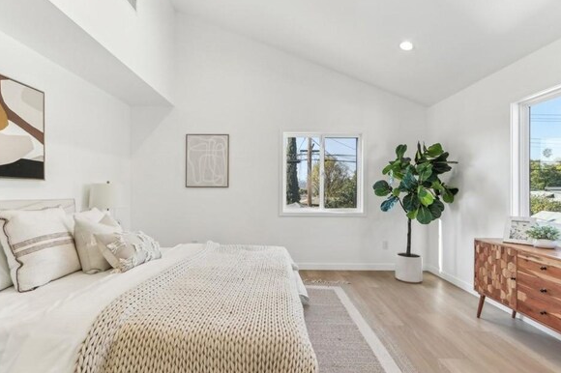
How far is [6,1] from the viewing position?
1856 millimetres

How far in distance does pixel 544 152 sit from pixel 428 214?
1200 millimetres

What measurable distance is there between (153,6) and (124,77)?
1.01m

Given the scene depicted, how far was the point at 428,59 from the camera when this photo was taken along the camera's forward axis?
10.5ft

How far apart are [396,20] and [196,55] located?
107 inches

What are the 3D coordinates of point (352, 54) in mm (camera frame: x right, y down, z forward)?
(902, -1644, 3624)

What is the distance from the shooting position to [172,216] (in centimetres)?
416

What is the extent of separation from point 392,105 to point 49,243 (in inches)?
165

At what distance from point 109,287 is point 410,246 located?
11.9ft

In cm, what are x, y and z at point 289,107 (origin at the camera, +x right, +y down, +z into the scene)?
(14, -114, 422)

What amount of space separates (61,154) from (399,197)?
13.3 feet

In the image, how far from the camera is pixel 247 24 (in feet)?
12.7

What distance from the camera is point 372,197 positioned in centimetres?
418

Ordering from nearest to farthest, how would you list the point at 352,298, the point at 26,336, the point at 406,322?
the point at 26,336, the point at 406,322, the point at 352,298

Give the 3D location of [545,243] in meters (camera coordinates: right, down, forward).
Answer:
(2.02, 0.43, 2.17)

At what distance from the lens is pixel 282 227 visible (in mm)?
4170

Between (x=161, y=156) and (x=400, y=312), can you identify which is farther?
(x=161, y=156)

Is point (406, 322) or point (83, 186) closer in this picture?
point (406, 322)

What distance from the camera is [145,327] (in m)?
1.18

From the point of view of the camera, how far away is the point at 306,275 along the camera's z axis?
12.6 ft

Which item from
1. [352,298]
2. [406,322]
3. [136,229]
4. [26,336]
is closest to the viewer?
[26,336]

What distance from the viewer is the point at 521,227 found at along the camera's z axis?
7.79 ft

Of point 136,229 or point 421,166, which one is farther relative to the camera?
point 136,229
